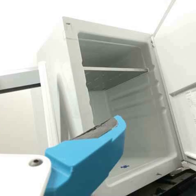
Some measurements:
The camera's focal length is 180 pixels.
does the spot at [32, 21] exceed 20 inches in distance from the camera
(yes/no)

yes

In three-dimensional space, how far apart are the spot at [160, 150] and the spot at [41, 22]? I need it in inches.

36.8 inches

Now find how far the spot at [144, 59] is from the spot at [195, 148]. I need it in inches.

11.9 inches

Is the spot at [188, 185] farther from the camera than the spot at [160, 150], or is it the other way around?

the spot at [160, 150]

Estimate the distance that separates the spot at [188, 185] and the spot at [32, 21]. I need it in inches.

42.6 inches

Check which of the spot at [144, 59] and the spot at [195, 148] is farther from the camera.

the spot at [144, 59]

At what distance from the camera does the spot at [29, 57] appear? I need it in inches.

41.0 inches

